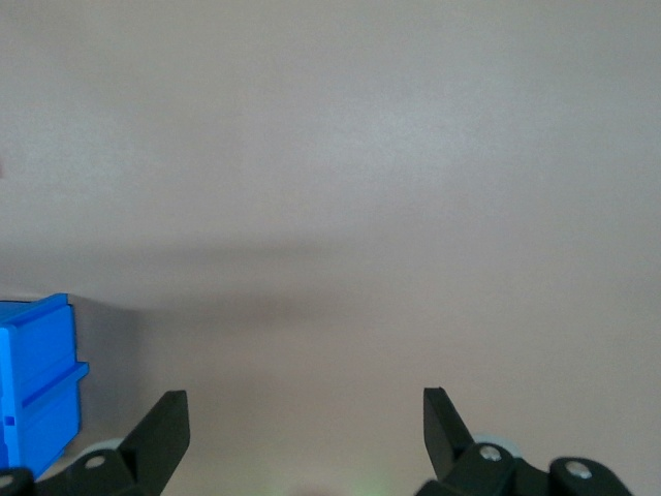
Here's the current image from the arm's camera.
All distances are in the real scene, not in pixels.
The distance of pixel column 86, row 88 from pixel column 383, row 299 is about 54.7 centimetres.
The distance of pixel column 503, row 378 from pixel column 420, row 318 is about 17.2 centimetres.
The distance of pixel column 549, row 361 from pixel column 584, row 384 is about 7.2 centimetres.
